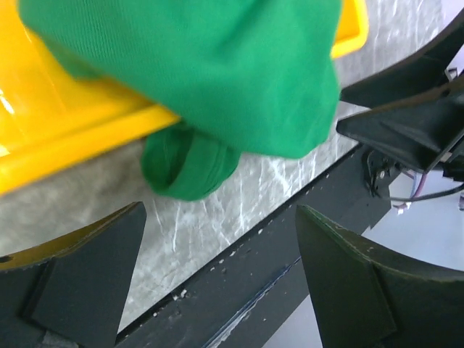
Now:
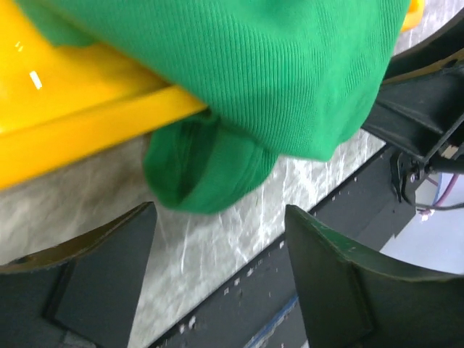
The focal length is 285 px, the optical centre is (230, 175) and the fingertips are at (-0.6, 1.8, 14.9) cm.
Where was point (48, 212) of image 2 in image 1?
[70, 200]
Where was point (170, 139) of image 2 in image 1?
[160, 143]
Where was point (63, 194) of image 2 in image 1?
[81, 186]
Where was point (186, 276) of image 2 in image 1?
[178, 254]
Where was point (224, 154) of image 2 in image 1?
[199, 151]
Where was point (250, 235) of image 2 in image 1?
[231, 222]
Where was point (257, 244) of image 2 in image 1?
[237, 230]
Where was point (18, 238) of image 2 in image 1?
[49, 219]
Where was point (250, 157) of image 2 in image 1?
[218, 152]
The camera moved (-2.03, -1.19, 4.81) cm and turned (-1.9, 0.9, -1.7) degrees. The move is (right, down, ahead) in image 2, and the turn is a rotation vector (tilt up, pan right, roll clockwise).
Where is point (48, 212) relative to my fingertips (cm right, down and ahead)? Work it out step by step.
In image 1: (70, 200)
Lens distortion: small
Corrected for the turn = (70, 200) rotated by (1.9, -0.9, 1.7) degrees = (64, 186)
Disparity in y = 186 - 212 = -26 px
Pixels from centre = 186 - 175 = 11 px
Depth = (focal length · move down - pixels from centre · move ahead) / disparity = (285 · (-1.19) - 11 · 4.81) / (-26) = (-339.15 - 52.91) / (-26) = -392.06 / (-26) = 15.1 cm
Right of the camera ≈ -9.8 cm
Down from the camera ≈ 2.0 cm
From the fingertips = (right, down, depth) - fingertips = (-9.8, 2.0, 15.1) - (-0.6, 1.8, 14.9) = (-9.2, 0.2, 0.2) cm
Between the fingers? no
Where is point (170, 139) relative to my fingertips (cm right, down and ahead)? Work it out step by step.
In image 1: (160, 143)
Lens distortion: small
Corrected for the turn = (160, 143) rotated by (1.9, -0.9, 1.7) degrees = (156, 131)
Disparity in x = 156 - 170 = -14 px
Pixels from centre = 156 - 230 = -74 px
Depth = (focal length · move right - pixels from centre · move ahead) / disparity = (285 · (-2.03) - (-74) · 4.81) / (-14) = (-578.55 - (-355.94)) / (-14) = -222.61 / (-14) = 15.9 cm
Right of the camera = (x - centre x) · depth / focal length = (170 - 230) · 15.9 / 285 = -3.3 cm
Down from the camera = (y - centre y) · depth / focal length = (139 - 175) · 15.9 / 285 = -2.0 cm
From the fingertips = (right, down, depth) - fingertips = (-3.3, -2.0, 15.9) - (-0.6, 1.8, 14.9) = (-2.7, -3.8, 1.0) cm
Between the fingers? no
